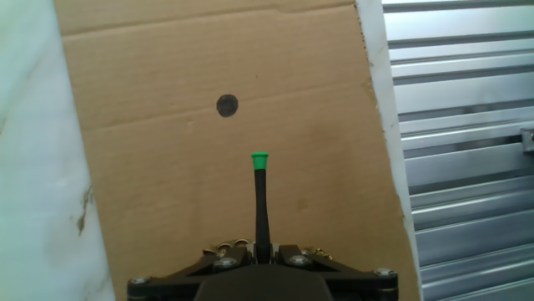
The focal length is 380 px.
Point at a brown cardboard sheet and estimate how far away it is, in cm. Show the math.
Pixel: (162, 54)
Edges: (86, 150), (385, 150)
Span in pixels = 385 − 86 = 299 px
Actual span ≈ 29.4 cm
Distance = focal length × actual span / span in pixels = 380 × 29.4 / 299 = 37.4 cm
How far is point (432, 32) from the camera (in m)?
0.42
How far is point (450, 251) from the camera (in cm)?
41.8
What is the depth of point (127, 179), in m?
0.35
